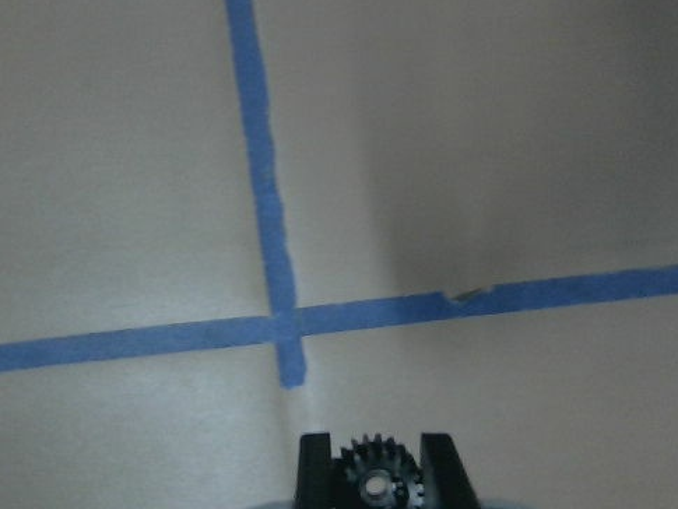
Q: i need the depth for pixel (675,452)
(A) 0.106 m
(B) 0.226 m
A: B
Q: Tell me if pixel (671,231) is nearer to the camera than 0.5 m.
(A) No
(B) Yes
A: B
Q: How far does pixel (140,395) lie from the point of view of this shot?
(A) 0.108 m
(B) 0.229 m
A: B
Q: Pixel (21,443) is how far from the camera?
(A) 0.155 m
(B) 0.233 m
A: B
Q: Work out how far pixel (252,242) is from the camera's viewpoint.
(A) 0.221 m
(B) 0.993 m
(C) 0.469 m
A: A
Q: What distance separates pixel (17,101) from the camera?
(A) 0.865 m
(B) 0.218 m
(C) 0.434 m
A: B
Q: what depth is pixel (517,162) at
(A) 0.215 m
(B) 0.447 m
A: A
Q: How far are pixel (21,443) and pixel (517,162) from each other?
(A) 0.052 m
(B) 0.200 m
(C) 0.102 m
A: B
